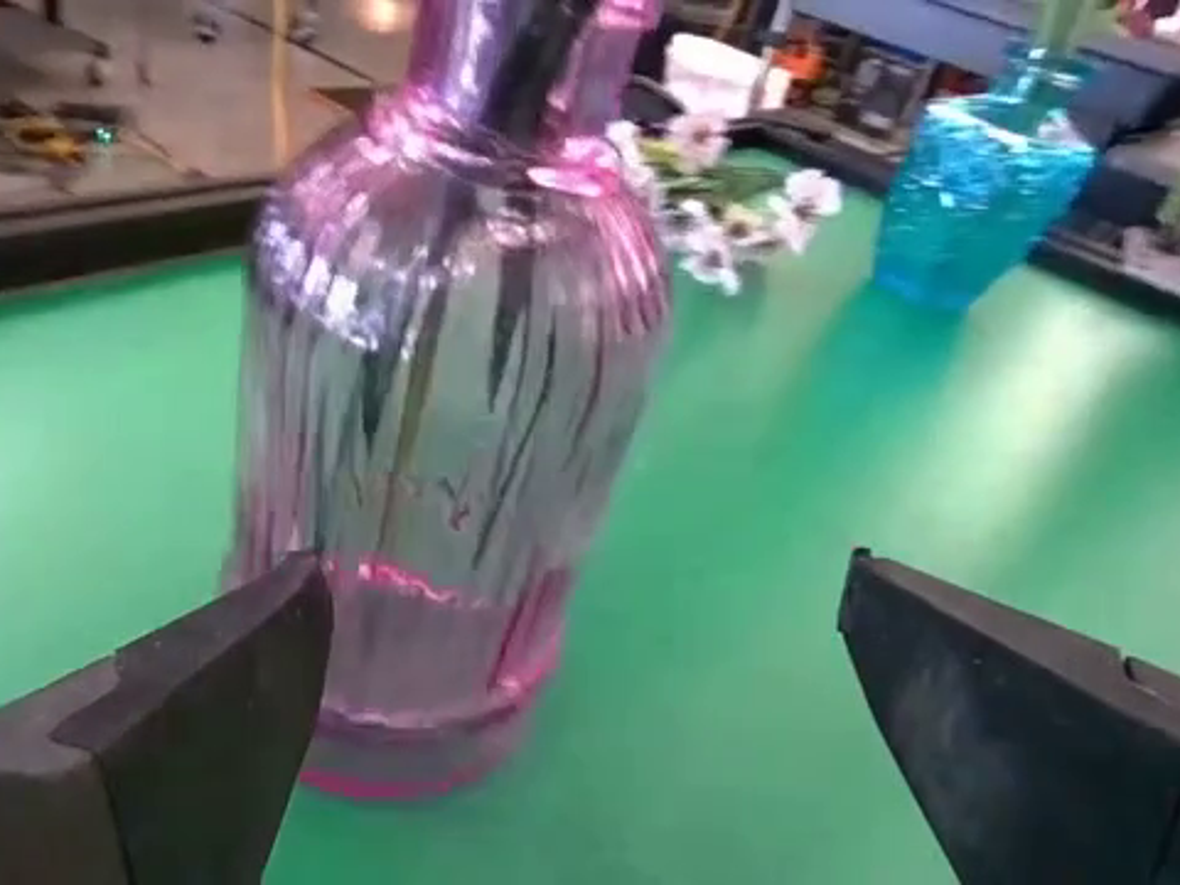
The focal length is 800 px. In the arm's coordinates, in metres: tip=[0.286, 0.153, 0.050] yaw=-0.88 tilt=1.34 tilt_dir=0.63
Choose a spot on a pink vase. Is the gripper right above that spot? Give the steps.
Pink vase: pixel (443, 392)
Going straight down, the gripper lands at: (502, 819)
Error right in the picture ≈ -0.026 m
Error up in the picture ≈ 0.012 m
Picture right, in the arm's axes = (cos(yaw), sin(yaw)) = (cos(-0.88), sin(-0.88)) = (0.637, -0.771)
Picture up, in the arm's axes = (-sin(yaw), cos(yaw)) = (0.771, 0.637)
Move = error right · picture right + error up · picture up = -0.026 · (0.637, -0.771) + 0.012 · (0.771, 0.637) = (-0.007, 0.028) m
Target = tip + move = (0.286, 0.153) + (-0.007, 0.028) = (0.279, 0.181) m
Distance to move = √((-0.007)² + 0.028²) = 0.029 m
Lined up (within 0.02 m)? 0.029 ≥ 0.02, so no
